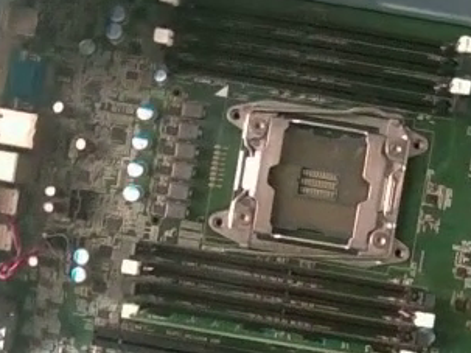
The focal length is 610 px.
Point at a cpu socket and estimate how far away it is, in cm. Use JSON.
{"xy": [319, 178], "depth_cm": 31.5}
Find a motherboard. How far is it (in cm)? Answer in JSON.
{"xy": [282, 190], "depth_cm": 31.4}
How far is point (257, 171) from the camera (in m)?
0.310
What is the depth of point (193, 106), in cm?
31.1
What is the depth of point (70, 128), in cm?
31.9
